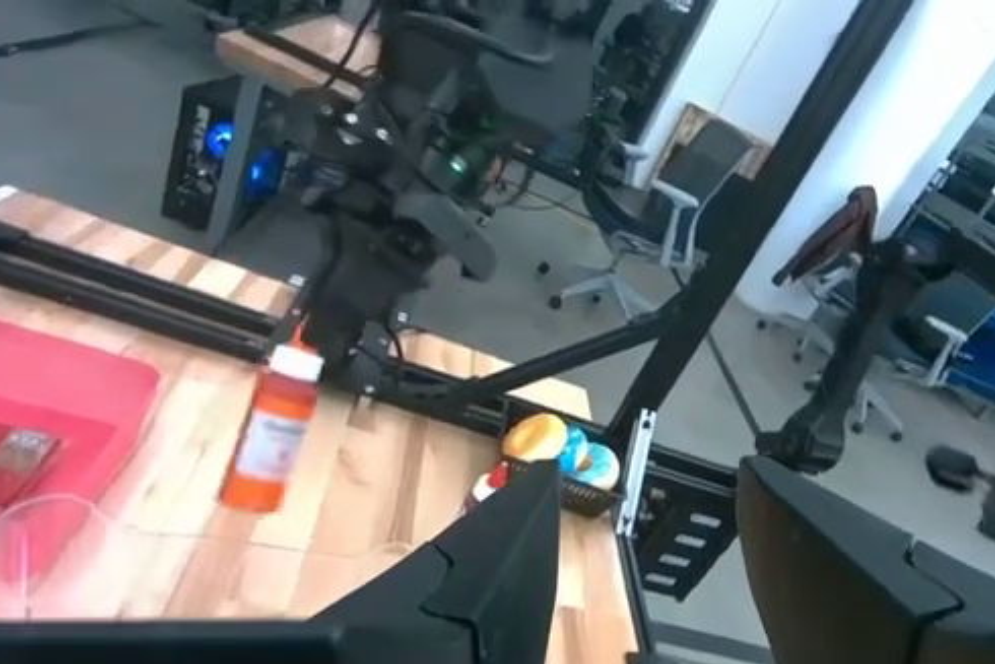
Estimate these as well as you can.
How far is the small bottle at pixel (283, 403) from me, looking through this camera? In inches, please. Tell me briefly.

In camera coordinates, the small bottle at pixel (283, 403) has a depth of 14.7 inches.

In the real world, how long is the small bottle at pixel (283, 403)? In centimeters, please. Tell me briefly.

A ruler laid along the small bottle at pixel (283, 403) would read about 9.6 centimeters.

